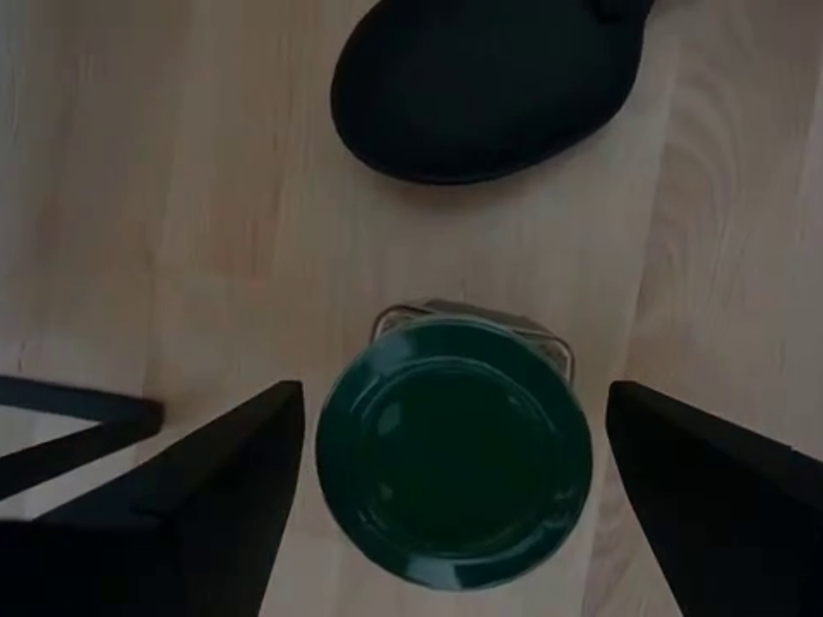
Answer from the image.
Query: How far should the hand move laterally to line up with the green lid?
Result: 0.1 inches to the left
